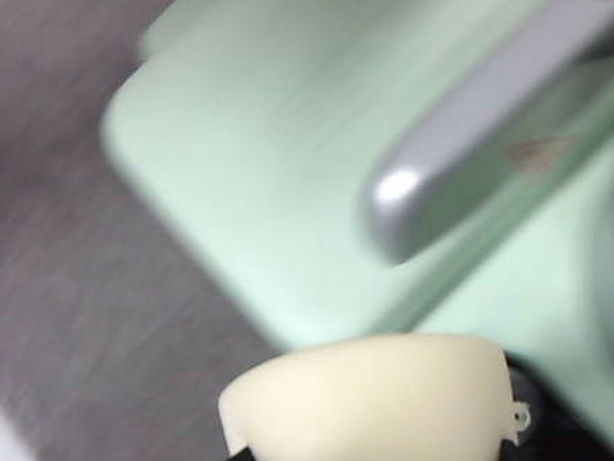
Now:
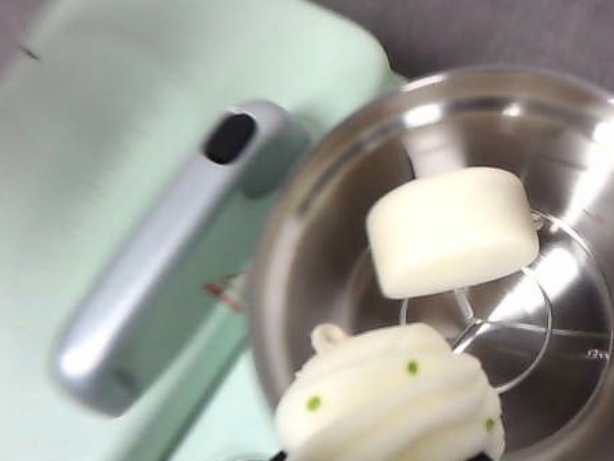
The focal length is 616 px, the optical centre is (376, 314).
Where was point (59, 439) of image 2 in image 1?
[323, 279]
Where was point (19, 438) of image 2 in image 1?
[280, 269]
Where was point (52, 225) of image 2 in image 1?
[345, 57]
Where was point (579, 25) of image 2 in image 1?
out of view
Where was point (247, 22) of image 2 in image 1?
out of view
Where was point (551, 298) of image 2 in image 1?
out of view
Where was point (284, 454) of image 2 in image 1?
on the gripper
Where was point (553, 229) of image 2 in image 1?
out of view
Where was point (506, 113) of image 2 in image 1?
out of view
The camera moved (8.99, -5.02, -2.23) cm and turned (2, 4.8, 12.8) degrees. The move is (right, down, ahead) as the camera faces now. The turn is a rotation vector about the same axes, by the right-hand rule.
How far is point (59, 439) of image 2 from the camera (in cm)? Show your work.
Match in image 1: (323, 279)
Lens distortion: small
Without the rotation = (323, 279) rotated by (-2, -4.8, -12.8) degrees = (267, 319)
Shift in x = 267 - 59 = 208 px
Pixels from centre = 267 - 376 = -109 px
Depth = (focal length * move right - pixels from centre * move ahead) / shift = (616 * 8.99 - (-109) * (-2.23)) / 208 = (5537.84 - 243.07) / 208 = 5294.77 / 208 = 25.5 cm
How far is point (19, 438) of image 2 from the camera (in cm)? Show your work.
Match in image 1: (280, 269)
Lens distortion: small
Without the rotation = (280, 269) rotated by (-2, -4.8, -12.8) degrees = (222, 318)
Shift in x = 222 - 19 = 203 px
Pixels from centre = 222 - 376 = -154 px
Depth = (focal length * move right - pixels from centre * move ahead) / shift = (616 * 8.99 - (-154) * (-2.23)) / 203 = (5537.84 - 343.42) / 203 = 5194.42 / 203 = 25.6 cm
